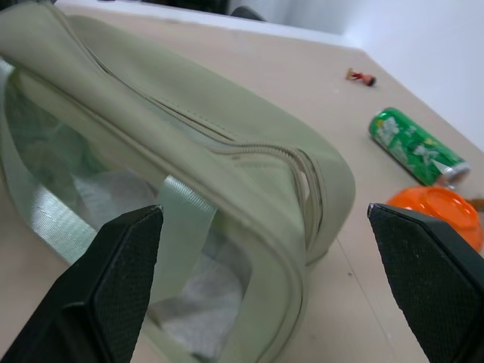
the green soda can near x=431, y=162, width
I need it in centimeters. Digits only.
5.6
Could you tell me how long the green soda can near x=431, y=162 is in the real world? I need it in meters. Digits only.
0.148
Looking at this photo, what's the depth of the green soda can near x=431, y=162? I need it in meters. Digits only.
0.401
